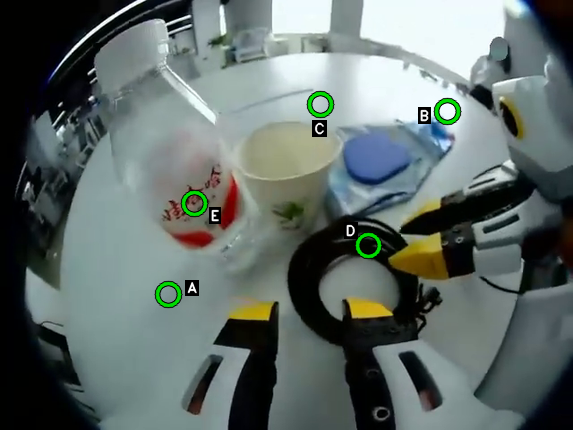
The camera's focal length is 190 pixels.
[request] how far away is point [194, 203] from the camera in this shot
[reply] About 7.4 cm.
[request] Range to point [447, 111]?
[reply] About 41.3 cm.
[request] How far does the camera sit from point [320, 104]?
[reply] About 32.9 cm.
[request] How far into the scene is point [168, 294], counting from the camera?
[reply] About 13.8 cm.
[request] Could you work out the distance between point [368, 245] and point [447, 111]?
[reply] About 61.1 cm.
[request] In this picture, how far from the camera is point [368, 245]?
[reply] About 16.2 cm.
